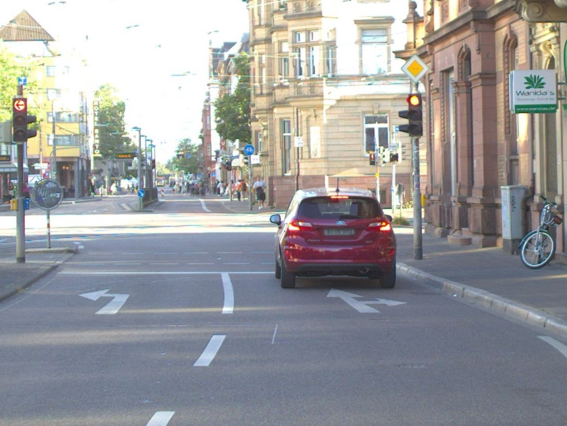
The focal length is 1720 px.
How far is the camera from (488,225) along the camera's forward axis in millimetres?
35780

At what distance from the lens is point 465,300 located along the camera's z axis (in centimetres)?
2324

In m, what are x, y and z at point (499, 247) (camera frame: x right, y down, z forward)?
(4.39, 0.70, 34.90)

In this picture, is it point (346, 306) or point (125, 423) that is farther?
point (346, 306)

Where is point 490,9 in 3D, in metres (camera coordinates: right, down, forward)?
(4.22, -4.11, 34.96)

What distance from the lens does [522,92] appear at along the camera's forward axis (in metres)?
34.1

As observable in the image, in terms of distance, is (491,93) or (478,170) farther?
(478,170)

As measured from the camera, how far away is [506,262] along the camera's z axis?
2991 centimetres

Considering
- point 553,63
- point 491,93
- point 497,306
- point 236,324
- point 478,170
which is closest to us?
point 236,324

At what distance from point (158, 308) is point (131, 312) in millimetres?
917

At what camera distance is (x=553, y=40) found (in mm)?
30444

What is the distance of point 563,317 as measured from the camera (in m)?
18.7

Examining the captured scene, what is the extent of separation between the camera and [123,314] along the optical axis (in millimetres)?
20472

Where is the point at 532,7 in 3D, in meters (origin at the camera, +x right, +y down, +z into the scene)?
(4.47, -3.66, 30.74)

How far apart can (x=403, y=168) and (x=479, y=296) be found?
50458 mm

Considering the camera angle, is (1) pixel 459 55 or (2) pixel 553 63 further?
(1) pixel 459 55

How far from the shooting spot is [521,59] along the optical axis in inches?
1345

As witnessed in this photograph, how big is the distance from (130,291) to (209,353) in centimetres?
893

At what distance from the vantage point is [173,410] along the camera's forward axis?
38.6 feet

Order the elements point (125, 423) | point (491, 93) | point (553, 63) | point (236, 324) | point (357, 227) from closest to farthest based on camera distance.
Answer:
point (125, 423)
point (236, 324)
point (357, 227)
point (553, 63)
point (491, 93)

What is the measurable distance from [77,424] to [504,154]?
2488 cm

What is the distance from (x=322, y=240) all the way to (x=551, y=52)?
26.1ft

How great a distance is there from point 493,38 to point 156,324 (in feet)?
57.9
